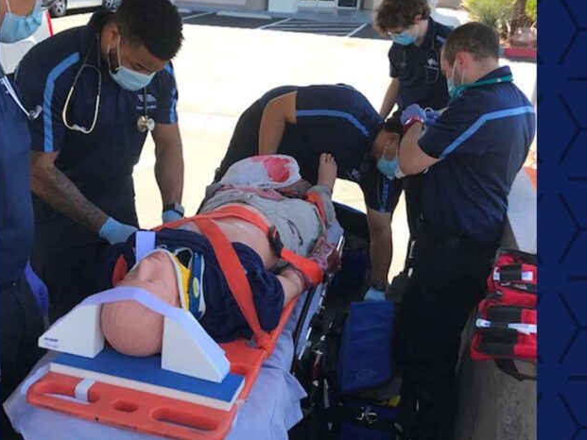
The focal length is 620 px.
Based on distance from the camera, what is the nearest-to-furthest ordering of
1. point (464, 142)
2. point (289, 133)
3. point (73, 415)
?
1. point (73, 415)
2. point (464, 142)
3. point (289, 133)

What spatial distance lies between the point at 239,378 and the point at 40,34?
6.89m

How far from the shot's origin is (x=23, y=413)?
164 centimetres

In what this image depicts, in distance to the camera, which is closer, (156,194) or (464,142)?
(464,142)

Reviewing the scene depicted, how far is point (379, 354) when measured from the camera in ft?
8.64

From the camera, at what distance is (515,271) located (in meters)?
1.96

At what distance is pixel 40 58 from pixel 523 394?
2.11 m

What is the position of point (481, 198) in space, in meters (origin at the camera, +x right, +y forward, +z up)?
(0.77, 2.58, 0.09)

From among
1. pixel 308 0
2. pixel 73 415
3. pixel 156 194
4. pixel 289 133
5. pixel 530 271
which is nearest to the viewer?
pixel 73 415

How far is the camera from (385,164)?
120 inches

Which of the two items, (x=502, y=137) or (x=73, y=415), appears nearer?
(x=73, y=415)

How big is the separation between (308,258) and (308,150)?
80 centimetres

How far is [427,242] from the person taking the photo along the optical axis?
274 cm

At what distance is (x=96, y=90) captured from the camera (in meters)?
2.47

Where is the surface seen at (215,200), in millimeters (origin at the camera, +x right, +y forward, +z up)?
(-361, 2850, 89)

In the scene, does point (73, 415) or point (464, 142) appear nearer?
point (73, 415)

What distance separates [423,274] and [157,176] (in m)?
1.42

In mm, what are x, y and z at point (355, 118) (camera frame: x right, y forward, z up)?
(314, 3153, 513)

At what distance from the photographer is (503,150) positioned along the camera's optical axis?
243 cm

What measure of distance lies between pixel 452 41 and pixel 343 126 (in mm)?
780

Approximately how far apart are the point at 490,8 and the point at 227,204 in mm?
14232

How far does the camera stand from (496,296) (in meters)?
1.82

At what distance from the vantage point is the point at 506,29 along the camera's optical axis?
50.7 ft
